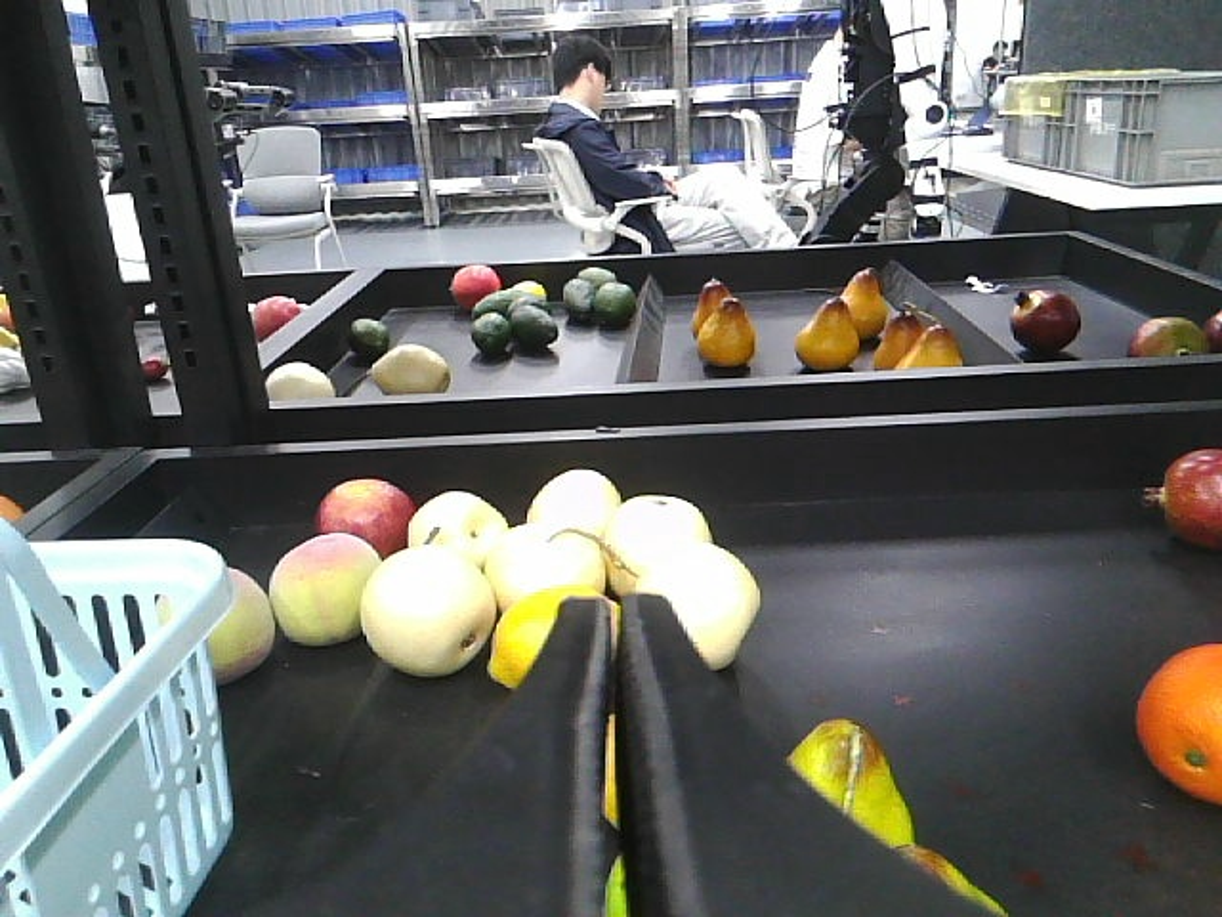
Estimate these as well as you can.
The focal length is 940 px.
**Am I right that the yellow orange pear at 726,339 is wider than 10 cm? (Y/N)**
N

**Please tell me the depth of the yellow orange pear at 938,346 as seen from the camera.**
It's about 99.0 cm away.

